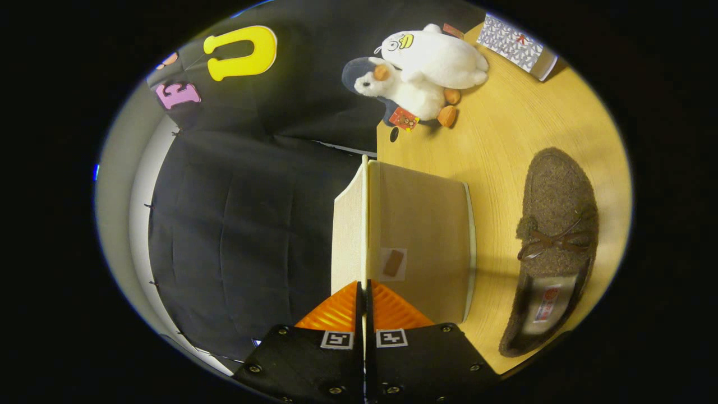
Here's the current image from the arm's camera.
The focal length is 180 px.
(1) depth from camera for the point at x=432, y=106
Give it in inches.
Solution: 10.5in
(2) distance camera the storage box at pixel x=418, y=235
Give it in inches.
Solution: 7.6in
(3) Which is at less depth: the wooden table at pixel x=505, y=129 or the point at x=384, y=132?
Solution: the wooden table at pixel x=505, y=129
